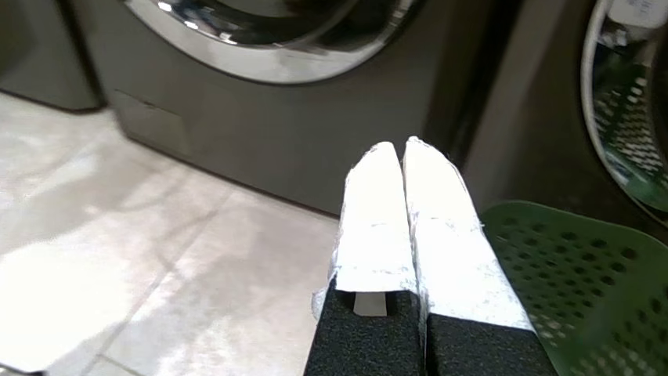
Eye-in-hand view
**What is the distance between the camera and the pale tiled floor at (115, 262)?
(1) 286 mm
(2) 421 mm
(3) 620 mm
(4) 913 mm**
4

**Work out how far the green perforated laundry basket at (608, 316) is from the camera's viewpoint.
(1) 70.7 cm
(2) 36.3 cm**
1

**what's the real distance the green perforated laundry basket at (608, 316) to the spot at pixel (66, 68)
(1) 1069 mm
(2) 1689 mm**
1

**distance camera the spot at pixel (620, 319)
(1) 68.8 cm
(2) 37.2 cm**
1

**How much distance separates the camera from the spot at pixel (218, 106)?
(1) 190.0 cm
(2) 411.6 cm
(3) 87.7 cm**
3

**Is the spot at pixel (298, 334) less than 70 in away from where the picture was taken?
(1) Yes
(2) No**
1

